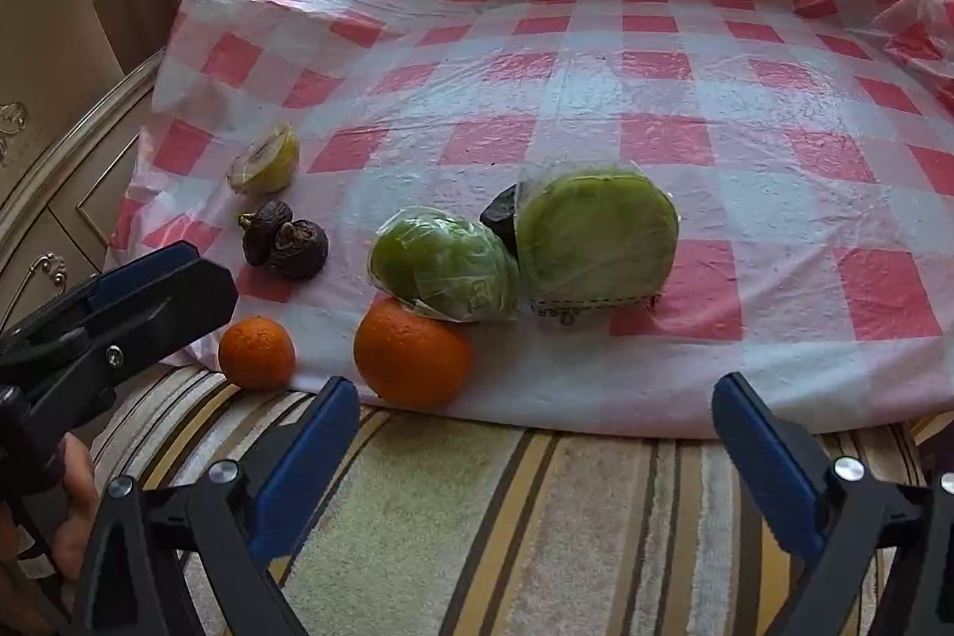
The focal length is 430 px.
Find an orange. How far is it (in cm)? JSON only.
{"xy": [416, 360], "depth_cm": 13.7}
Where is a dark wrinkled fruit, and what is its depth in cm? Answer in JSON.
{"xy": [259, 226], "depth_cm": 21.1}
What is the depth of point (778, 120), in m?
0.258
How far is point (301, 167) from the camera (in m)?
0.299
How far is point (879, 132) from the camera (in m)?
0.242
